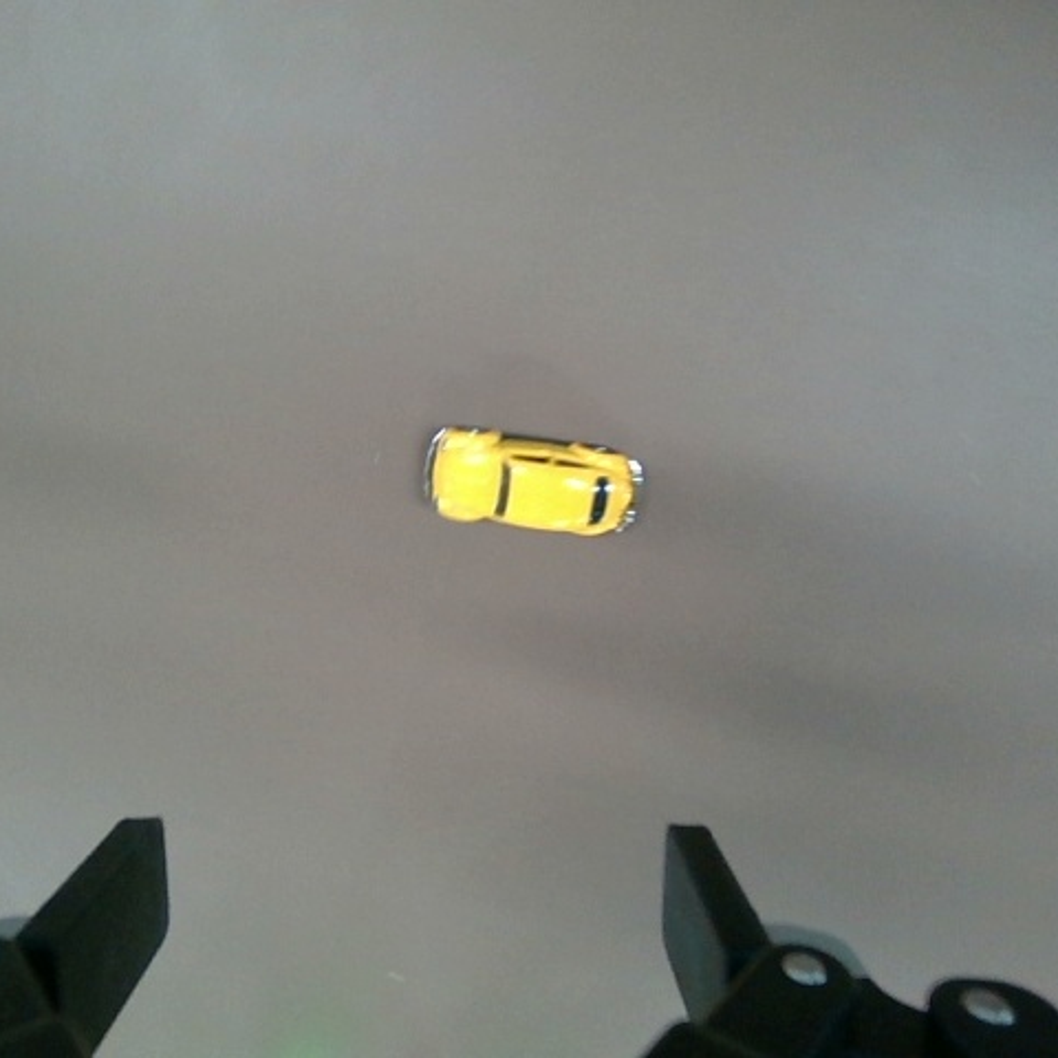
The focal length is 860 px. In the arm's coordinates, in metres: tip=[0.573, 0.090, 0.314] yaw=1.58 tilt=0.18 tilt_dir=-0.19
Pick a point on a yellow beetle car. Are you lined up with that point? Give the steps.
Yellow beetle car: at (534, 483)
Spot straight below the gripper: (471, 487)
Offset right in the image ≈ 0.032 m
Offset up in the image ≈ 0.003 m
Image right, in the arm's axes = (cos(yaw), sin(yaw)) = (cos(1.58), sin(1.58)) = (-0.009, 1.000)
Image up, in the arm's axes = (-sin(yaw), cos(yaw)) = (-1.000, -0.009)
Move = offset right × image right + offset up × image up = 0.032 × (-0.009, 1.000) + 0.003 × (-1.000, -0.009) = (-0.003, 0.032) m
Target = tip + move = (0.573, 0.090) + (-0.003, 0.032) = (0.570, 0.122) m
Distance to move = √((-0.003)² + 0.032²) = 0.032 m
Lined up (within 0.02 m)? 0.032 ≥ 0.02, so no
